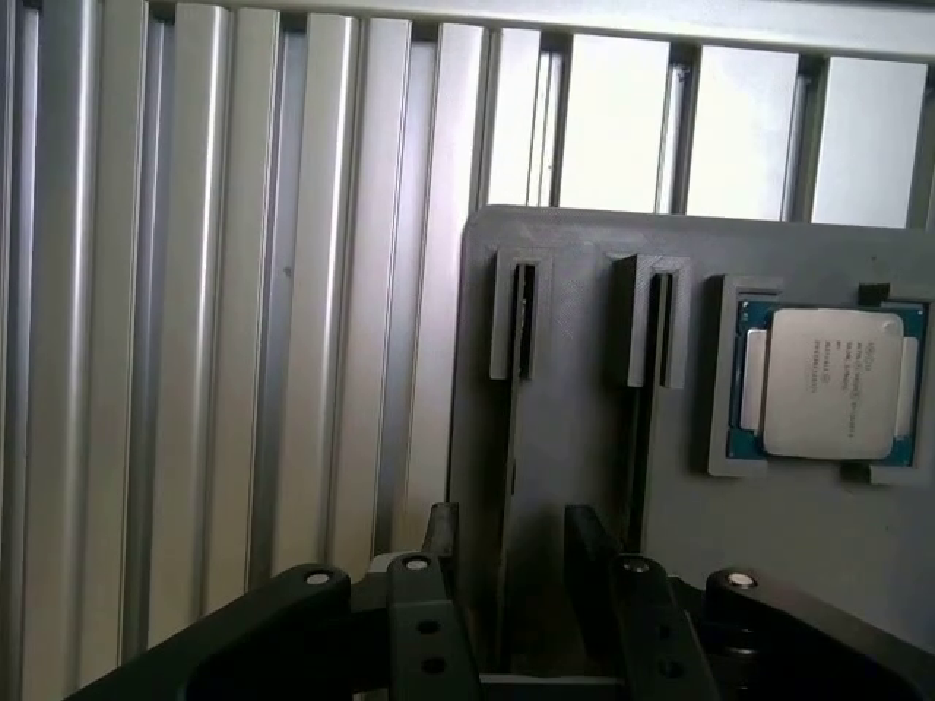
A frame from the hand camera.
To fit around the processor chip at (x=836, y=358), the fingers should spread 3.7 cm.
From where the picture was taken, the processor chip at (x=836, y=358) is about 15.9 cm away.
